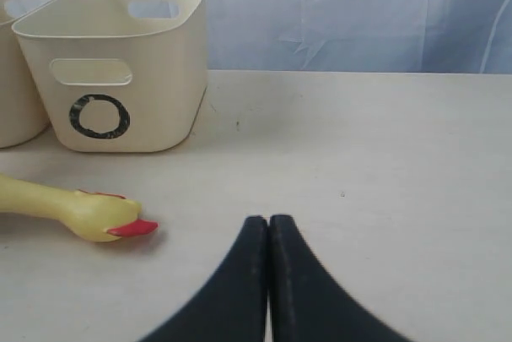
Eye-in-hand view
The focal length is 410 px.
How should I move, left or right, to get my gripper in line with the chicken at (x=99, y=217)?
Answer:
Left.
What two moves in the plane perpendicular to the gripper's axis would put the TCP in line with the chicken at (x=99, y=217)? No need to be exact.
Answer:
14 cm left, then 12 cm down.
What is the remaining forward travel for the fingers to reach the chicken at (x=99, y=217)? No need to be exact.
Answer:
20 cm.
